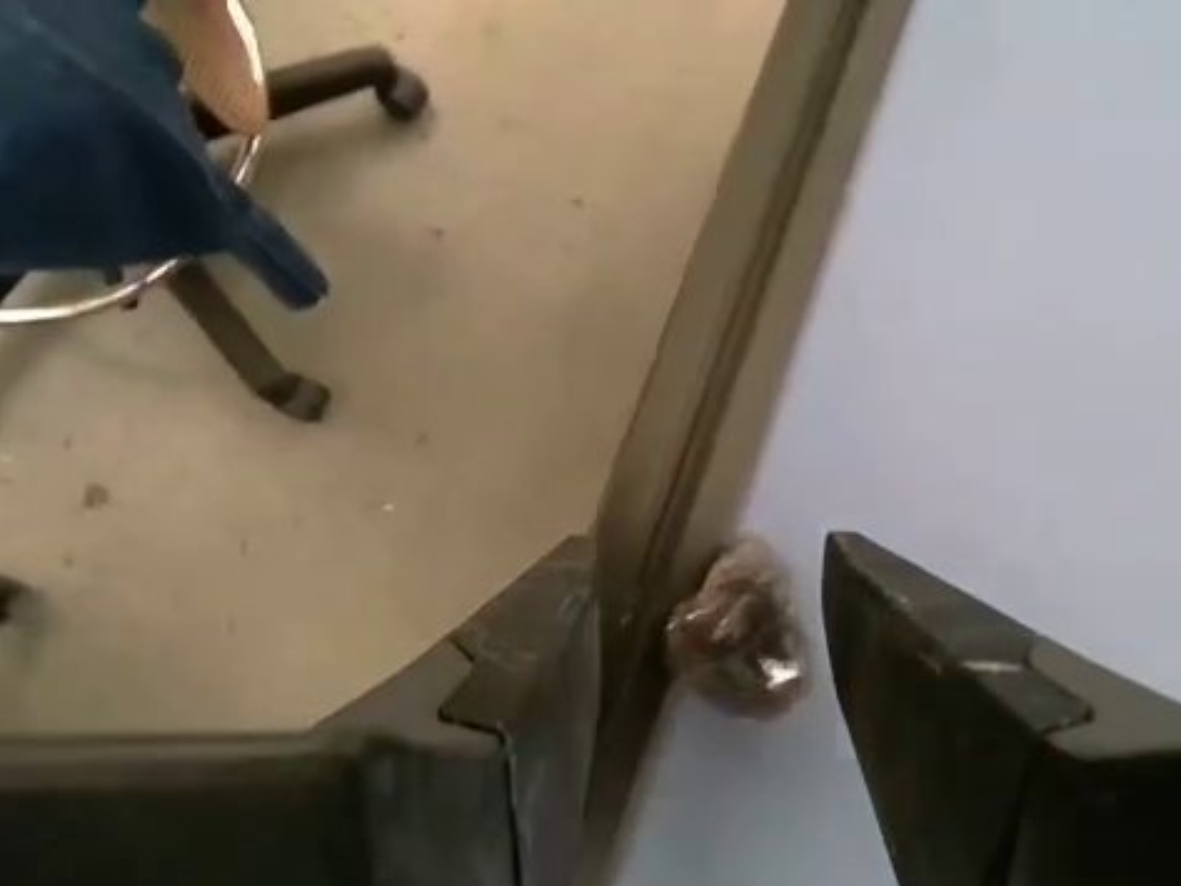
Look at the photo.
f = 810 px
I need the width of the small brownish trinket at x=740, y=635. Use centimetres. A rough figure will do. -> 2 centimetres
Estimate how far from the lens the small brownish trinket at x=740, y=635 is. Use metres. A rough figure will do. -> 0.12 metres
